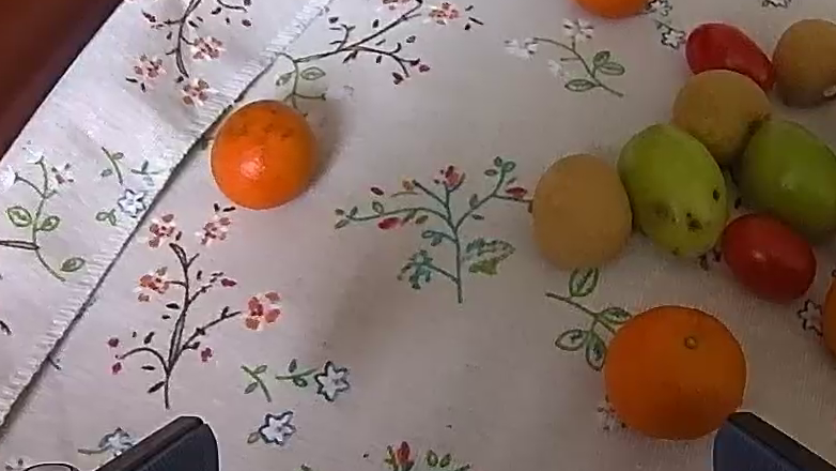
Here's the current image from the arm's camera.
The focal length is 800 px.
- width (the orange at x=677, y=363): 33 mm
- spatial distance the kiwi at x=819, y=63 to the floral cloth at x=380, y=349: 155 mm
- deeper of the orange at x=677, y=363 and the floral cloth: the floral cloth
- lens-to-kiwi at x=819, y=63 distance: 225 mm
